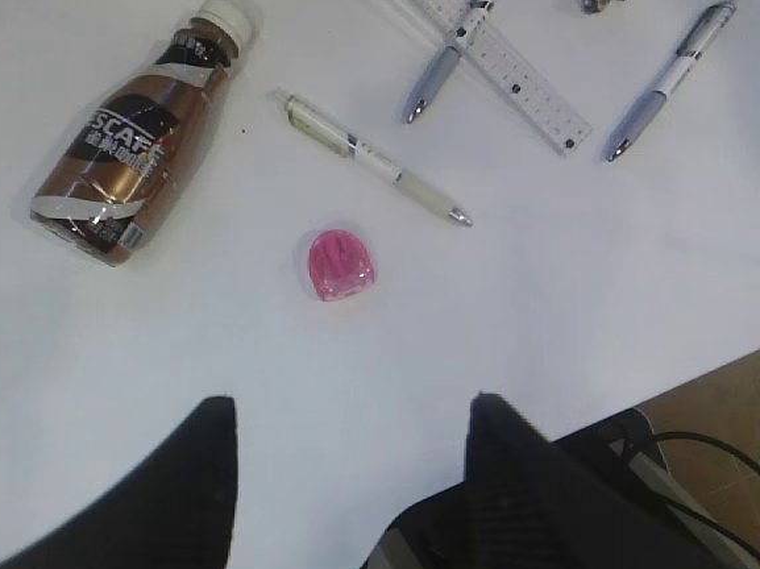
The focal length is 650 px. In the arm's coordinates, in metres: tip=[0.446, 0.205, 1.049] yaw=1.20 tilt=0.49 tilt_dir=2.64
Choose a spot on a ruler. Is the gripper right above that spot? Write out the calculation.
Ruler: pixel (553, 115)
Spot straight below the gripper: (313, 377)
Offset right in the image ≈ 0.154 m
Offset up in the image ≈ 0.169 m
Image right, in the arm's axes = (cos(yaw), sin(yaw)) = (cos(1.20), sin(1.20)) = (0.362, 0.932)
Image up, in the arm's axes = (-sin(yaw), cos(yaw)) = (-0.932, 0.362)
Move = offset right · image right + offset up · image up = 0.154 · (0.362, 0.932) + 0.169 · (-0.932, 0.362) = (-0.102, 0.205) m
Target = tip + move = (0.446, 0.205) + (-0.102, 0.205) = (0.344, 0.410) m
Length of the move = √((-0.102)² + 0.205²) = 0.229 m
Lined up (within 0.02 m)? 0.229 ≥ 0.02, so no
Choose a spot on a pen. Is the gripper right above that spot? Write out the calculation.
Pen: pixel (304, 115)
Spot straight below the gripper: (313, 377)
Offset right in the image ≈ -0.007 m
Offset up in the image ≈ 0.162 m
Image right, in the arm's axes = (cos(yaw), sin(yaw)) = (cos(1.20), sin(1.20)) = (0.362, 0.932)
Image up, in the arm's axes = (-sin(yaw), cos(yaw)) = (-0.932, 0.362)
Move = offset right · image right + offset up · image up = -0.007 · (0.362, 0.932) + 0.162 · (-0.932, 0.362) = (-0.154, 0.052) m
Target = tip + move = (0.446, 0.205) + (-0.154, 0.052) = (0.292, 0.257) m
Length of the move = √((-0.154)² + 0.052²) = 0.163 m
Lined up (within 0.02 m)? 0.163 ≥ 0.02, so no
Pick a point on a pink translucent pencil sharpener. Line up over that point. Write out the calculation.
Pink translucent pencil sharpener: pixel (343, 273)
Spot straight below the gripper: (313, 377)
Offset right in the image ≈ 0.017 m
Offset up in the image ≈ 0.062 m
Image right, in the arm's axes = (cos(yaw), sin(yaw)) = (cos(1.20), sin(1.20)) = (0.362, 0.932)
Image up, in the arm's axes = (-sin(yaw), cos(yaw)) = (-0.932, 0.362)
Move = offset right · image right + offset up · image up = 0.017 · (0.362, 0.932) + 0.062 · (-0.932, 0.362) = (-0.052, 0.038) m
Target = tip + move = (0.446, 0.205) + (-0.052, 0.038) = (0.394, 0.243) m
Length of the move = √((-0.052)² + 0.038²) = 0.064 m
Lined up to begin with (within 0.02 m)? 0.064 ≥ 0.02, so no
